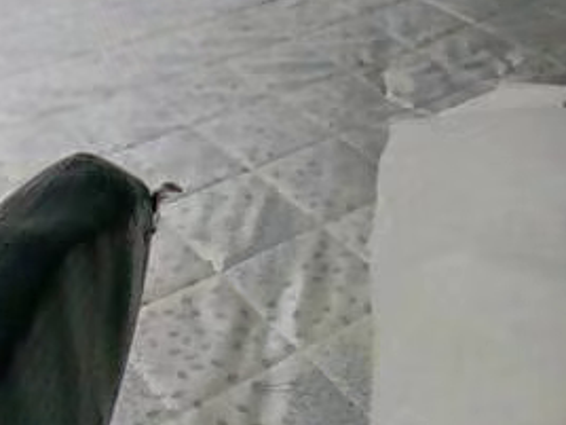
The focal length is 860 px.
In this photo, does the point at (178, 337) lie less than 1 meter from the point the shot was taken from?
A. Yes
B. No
A.
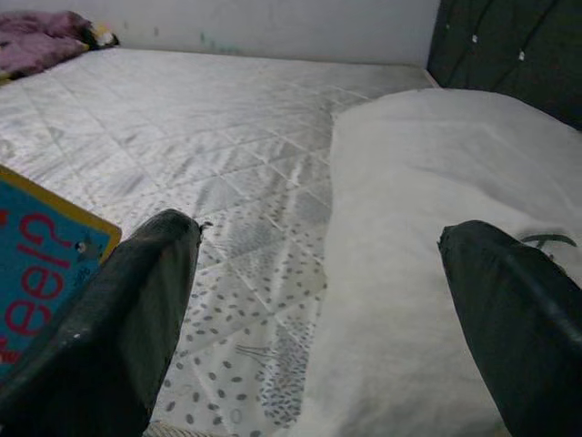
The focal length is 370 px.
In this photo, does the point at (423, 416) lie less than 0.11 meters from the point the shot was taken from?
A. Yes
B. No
B.
